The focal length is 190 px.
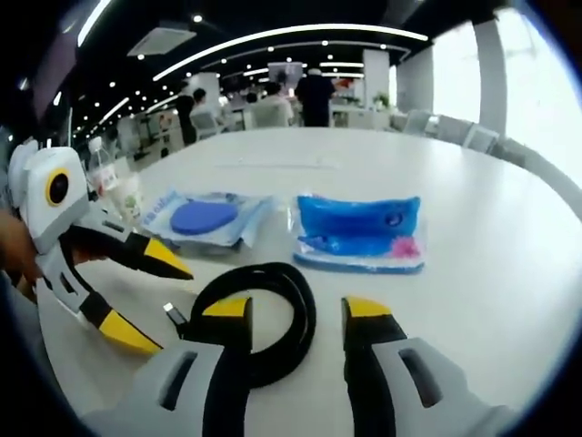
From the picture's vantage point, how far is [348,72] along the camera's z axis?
4.311 meters

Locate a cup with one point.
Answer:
(128, 196)

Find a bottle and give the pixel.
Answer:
(100,169)

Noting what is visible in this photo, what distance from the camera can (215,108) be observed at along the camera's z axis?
2.449 meters

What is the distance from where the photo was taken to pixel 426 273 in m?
0.148

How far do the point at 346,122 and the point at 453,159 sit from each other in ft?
8.412

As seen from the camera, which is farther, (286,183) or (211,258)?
(286,183)

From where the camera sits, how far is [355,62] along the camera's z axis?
13.445 ft

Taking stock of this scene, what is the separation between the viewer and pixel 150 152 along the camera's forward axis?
360.2 cm

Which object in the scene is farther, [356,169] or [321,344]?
[356,169]

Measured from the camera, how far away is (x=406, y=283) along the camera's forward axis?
5.65 inches

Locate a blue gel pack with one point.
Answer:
(359, 232)

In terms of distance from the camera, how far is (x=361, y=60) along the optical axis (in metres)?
4.014

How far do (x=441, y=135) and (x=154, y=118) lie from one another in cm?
572.6

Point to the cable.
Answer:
(260,271)

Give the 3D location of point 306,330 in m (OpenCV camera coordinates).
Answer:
(0.008, 0.078, 0.114)

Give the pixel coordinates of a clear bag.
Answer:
[204, 218]

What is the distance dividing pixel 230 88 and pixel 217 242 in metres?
3.726

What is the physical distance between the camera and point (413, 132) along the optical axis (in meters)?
1.968

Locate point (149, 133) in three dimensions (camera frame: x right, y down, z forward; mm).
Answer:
(-3638, -2033, 3484)

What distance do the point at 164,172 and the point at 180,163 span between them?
7.8 cm

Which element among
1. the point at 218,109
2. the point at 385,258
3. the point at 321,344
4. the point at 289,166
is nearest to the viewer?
the point at 321,344
